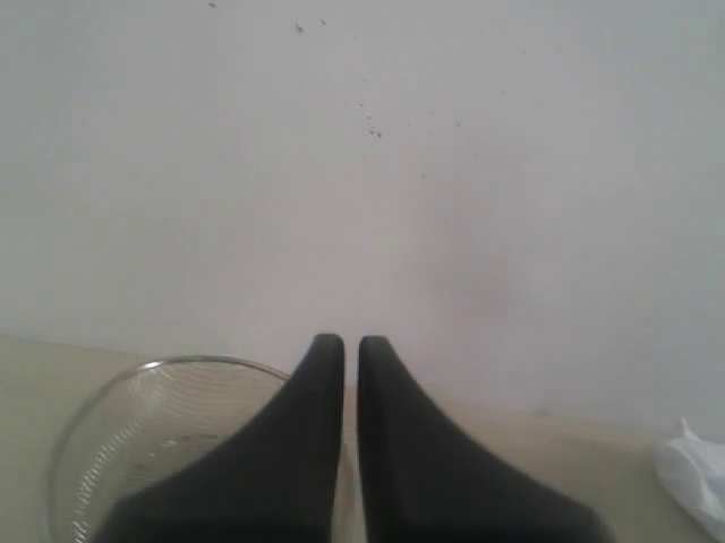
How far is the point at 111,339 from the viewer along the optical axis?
2.269 ft

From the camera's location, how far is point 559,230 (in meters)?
0.66

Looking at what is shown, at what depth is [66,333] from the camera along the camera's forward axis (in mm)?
686

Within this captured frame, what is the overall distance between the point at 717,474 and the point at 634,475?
82 mm

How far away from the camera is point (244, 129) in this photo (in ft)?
2.02

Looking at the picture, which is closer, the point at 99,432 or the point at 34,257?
the point at 99,432

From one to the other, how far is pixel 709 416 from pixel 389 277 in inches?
18.49

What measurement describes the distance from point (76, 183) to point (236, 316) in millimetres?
234

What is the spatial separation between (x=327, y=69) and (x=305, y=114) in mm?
54

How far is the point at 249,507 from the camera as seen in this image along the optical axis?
0.06 meters

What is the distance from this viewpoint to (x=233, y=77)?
0.60 m

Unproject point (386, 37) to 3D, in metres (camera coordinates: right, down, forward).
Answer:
(0.028, -0.221, 0.593)

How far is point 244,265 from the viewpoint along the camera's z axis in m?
0.67

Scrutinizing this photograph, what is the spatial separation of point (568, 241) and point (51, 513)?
1.865 feet

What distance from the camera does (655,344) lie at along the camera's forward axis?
709 millimetres

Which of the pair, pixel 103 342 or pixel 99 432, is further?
pixel 103 342

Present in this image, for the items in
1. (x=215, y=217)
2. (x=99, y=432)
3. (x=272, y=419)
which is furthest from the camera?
(x=215, y=217)

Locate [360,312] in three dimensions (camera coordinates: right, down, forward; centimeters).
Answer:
(0.1, 8.3, 69.0)

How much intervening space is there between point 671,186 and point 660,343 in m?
0.20

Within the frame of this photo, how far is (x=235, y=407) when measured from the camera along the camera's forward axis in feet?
1.92

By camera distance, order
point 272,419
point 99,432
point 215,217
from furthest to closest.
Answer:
point 215,217 > point 99,432 > point 272,419

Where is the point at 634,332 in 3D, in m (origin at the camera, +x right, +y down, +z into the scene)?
(0.344, 0.107, 0.704)
